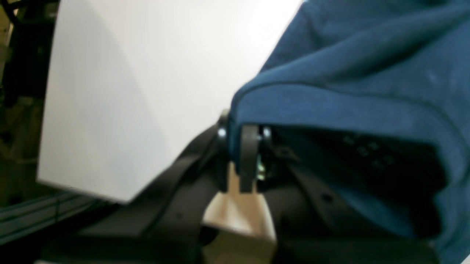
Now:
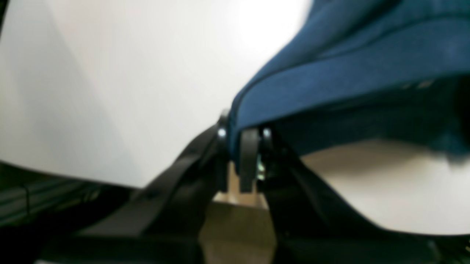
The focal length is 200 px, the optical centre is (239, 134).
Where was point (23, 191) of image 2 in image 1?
[54, 200]
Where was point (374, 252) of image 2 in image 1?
on the gripper
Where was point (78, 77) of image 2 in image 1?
[130, 110]
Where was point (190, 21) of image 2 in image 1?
[242, 63]
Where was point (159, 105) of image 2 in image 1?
hidden
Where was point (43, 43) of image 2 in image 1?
[96, 76]
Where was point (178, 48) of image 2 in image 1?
[230, 87]
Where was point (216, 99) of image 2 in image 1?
hidden
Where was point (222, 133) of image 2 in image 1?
on the gripper
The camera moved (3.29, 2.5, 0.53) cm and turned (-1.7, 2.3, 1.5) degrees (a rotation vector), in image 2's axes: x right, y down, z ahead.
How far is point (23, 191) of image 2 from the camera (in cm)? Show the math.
Same point in image 1: (54, 200)
Lens distortion: too large to triangulate
Estimated depth ≈ 42.4 cm
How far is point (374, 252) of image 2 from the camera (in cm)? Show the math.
Same point in image 1: it moves with the camera, so can't triangulate
Estimated depth ≈ 4.0 cm
